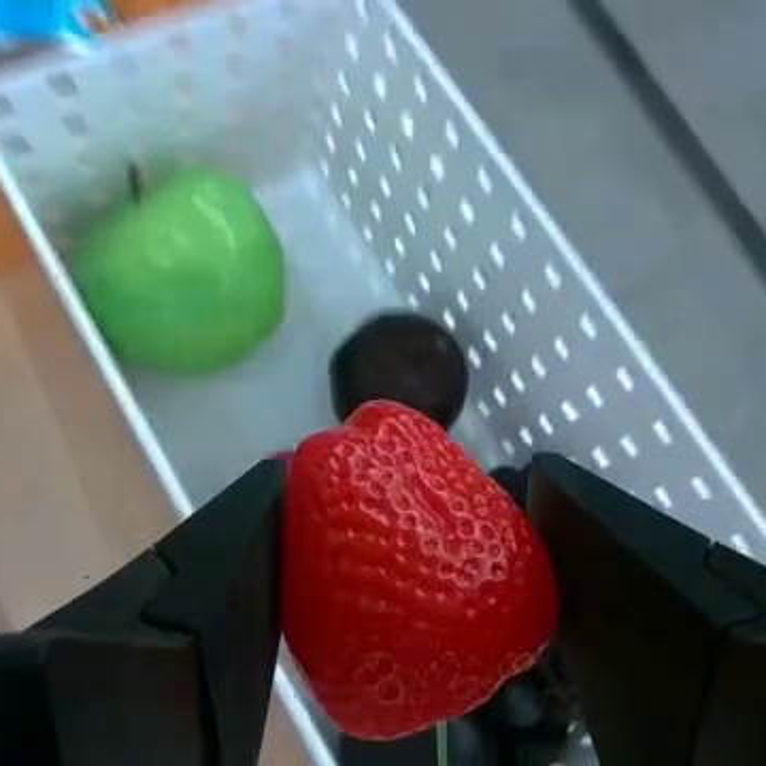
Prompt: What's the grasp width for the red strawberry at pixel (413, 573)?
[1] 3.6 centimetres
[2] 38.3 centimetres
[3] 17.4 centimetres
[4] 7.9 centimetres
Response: 1

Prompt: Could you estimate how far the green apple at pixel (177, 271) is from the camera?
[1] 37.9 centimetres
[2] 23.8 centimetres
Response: 2

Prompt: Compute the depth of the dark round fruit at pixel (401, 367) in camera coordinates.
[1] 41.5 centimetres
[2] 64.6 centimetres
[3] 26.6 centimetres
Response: 3

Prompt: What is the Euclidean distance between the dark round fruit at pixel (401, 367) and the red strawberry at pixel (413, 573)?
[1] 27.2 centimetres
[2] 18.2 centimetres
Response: 2

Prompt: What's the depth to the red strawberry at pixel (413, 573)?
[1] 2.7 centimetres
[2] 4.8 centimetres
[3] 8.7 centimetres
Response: 3

